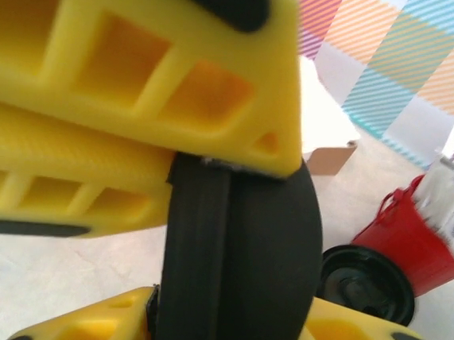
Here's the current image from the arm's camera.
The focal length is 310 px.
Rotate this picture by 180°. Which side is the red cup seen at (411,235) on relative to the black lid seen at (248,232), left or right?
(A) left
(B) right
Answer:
(A) left
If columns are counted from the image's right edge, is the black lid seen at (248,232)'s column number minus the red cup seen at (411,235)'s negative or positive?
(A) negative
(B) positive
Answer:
(B) positive
